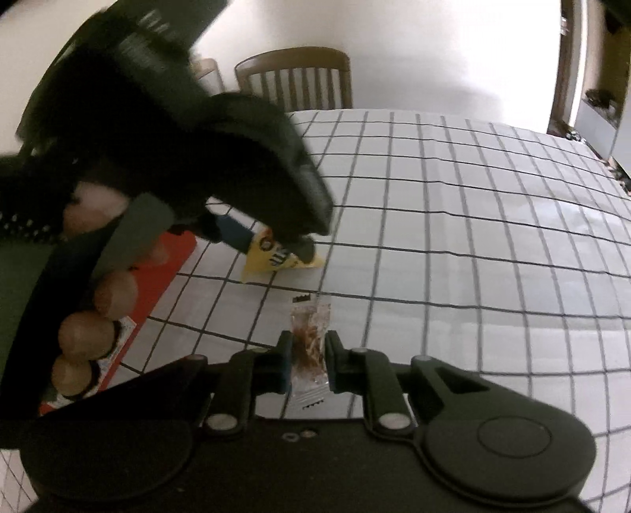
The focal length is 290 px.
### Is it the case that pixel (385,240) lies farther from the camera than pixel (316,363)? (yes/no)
Yes.

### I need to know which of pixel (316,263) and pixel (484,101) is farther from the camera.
Probably pixel (484,101).

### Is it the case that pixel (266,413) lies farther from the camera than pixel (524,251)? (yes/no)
No.

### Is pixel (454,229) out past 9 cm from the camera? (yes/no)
Yes.

